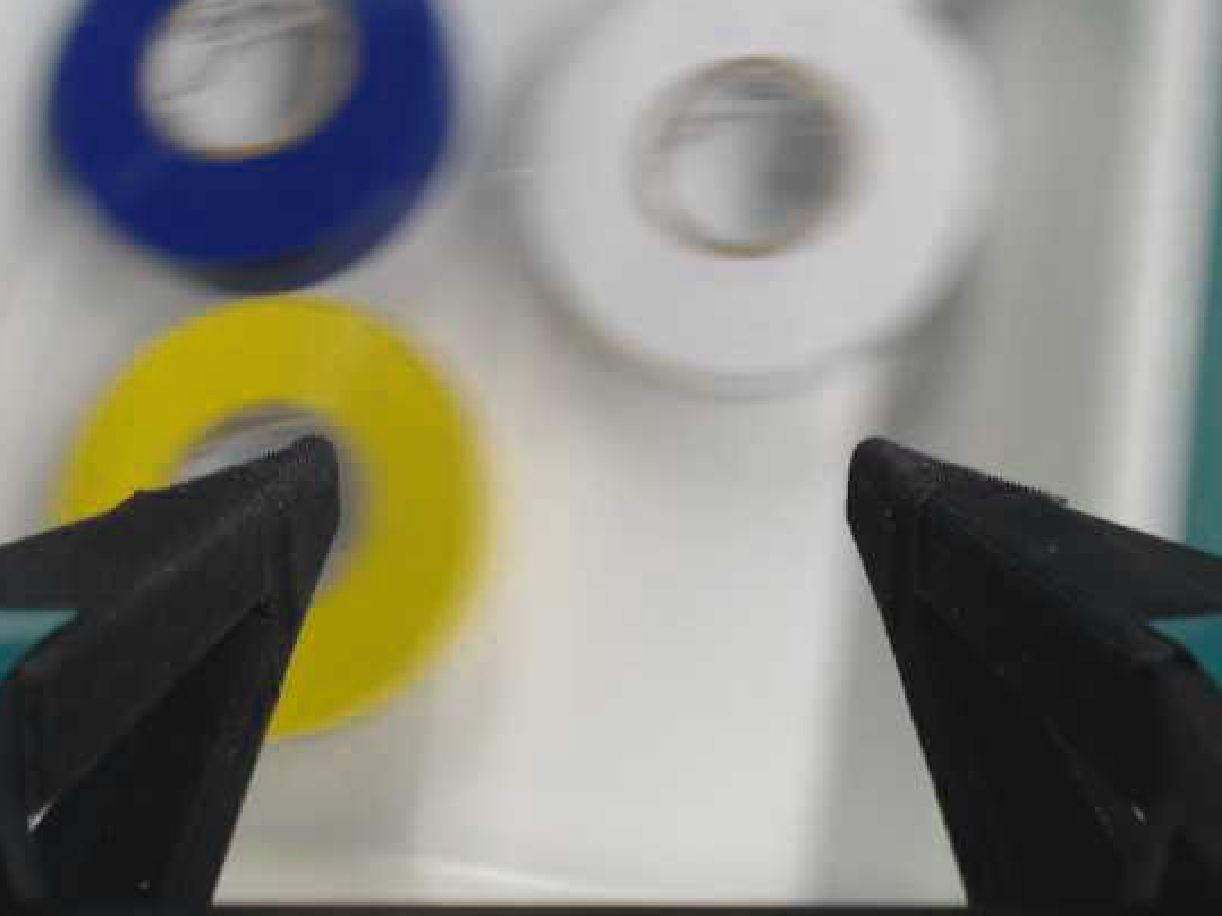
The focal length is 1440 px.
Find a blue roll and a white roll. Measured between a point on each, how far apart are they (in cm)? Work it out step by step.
Blue roll: at (264, 216), depth ≈ 25.0 cm
White roll: at (762, 153), depth ≈ 26.1 cm
Difference in the image plane ≈ 8.9 cm
Depth difference = 26.1 − 25.0 = 1.1 cm
Total distance = √(difference in the image plane² + depth difference²) = √(8.9² + 1.1²) = 9.0 cm
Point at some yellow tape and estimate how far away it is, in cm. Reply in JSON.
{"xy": [325, 359], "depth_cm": 24.3}
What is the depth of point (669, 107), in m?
0.247
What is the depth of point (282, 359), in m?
0.244
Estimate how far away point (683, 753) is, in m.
0.241
